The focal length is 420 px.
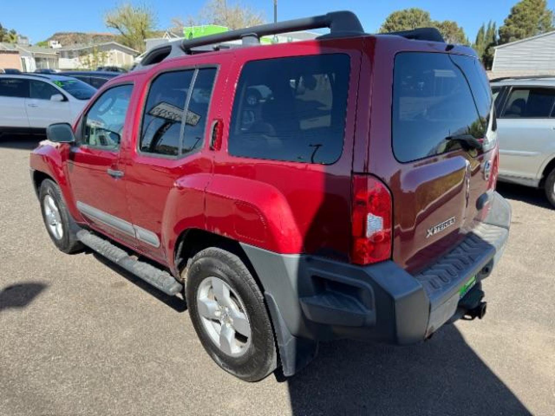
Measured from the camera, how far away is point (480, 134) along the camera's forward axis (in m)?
2.79

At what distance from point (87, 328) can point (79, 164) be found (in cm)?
142

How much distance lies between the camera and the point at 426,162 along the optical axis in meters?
2.13

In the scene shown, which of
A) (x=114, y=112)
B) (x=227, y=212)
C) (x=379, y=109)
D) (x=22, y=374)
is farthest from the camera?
(x=114, y=112)

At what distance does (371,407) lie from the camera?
238 cm

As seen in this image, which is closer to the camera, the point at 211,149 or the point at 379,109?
the point at 379,109

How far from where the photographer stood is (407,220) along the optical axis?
2029 mm

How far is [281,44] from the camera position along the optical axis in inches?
86.4

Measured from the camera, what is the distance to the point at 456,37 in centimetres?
6562

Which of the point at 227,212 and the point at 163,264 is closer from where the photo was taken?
the point at 227,212

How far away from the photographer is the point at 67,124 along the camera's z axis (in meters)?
3.73

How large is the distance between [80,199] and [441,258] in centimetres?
312

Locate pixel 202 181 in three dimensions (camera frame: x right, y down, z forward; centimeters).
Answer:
(-43, -15, 241)

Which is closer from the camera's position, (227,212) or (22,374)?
(227,212)

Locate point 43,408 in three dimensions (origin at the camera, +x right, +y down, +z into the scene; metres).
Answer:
(-1.32, 1.13, 2.38)

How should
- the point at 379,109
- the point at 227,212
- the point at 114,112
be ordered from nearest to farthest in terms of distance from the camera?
the point at 379,109
the point at 227,212
the point at 114,112

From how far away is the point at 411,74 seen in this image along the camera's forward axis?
6.88ft

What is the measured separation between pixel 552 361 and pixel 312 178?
2125 millimetres

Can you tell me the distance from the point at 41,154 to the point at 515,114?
20.0ft

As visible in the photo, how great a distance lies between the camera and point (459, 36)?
6925 cm

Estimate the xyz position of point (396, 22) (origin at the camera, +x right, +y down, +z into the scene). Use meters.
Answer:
(18.82, -29.27, 66.19)

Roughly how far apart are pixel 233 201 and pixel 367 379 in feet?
4.67

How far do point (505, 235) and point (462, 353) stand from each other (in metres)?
0.84
